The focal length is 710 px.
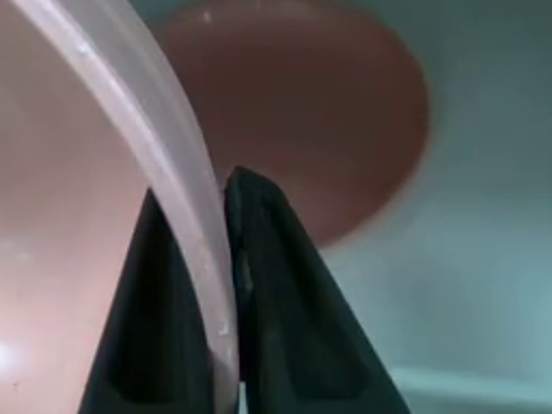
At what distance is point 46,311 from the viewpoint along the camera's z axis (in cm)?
14.5

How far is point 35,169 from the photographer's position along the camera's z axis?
137 millimetres

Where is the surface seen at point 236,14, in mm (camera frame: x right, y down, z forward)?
(-21, -97, 357)

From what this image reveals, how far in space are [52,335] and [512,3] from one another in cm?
30.2

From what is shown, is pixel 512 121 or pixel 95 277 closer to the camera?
pixel 95 277

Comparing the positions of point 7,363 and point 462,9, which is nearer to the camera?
point 7,363

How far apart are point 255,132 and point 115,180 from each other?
0.699ft

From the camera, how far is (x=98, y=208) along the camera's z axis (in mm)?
133

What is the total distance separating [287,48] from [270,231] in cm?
25.8

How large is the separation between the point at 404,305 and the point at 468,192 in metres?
0.058

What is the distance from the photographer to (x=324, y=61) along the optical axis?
0.343 meters

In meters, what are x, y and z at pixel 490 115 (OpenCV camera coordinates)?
(0.093, -0.040, 0.331)

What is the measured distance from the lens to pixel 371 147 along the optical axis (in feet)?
1.038

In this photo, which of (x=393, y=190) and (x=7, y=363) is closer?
(x=7, y=363)

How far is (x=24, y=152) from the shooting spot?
5.38 inches

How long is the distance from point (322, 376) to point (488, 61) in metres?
0.294

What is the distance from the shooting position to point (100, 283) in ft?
0.452

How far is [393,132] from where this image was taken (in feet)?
1.045

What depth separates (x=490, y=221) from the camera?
0.303 meters

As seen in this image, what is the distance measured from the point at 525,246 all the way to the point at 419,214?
4.1cm

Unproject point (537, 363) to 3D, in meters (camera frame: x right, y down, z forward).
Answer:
(0.093, 0.057, 0.272)
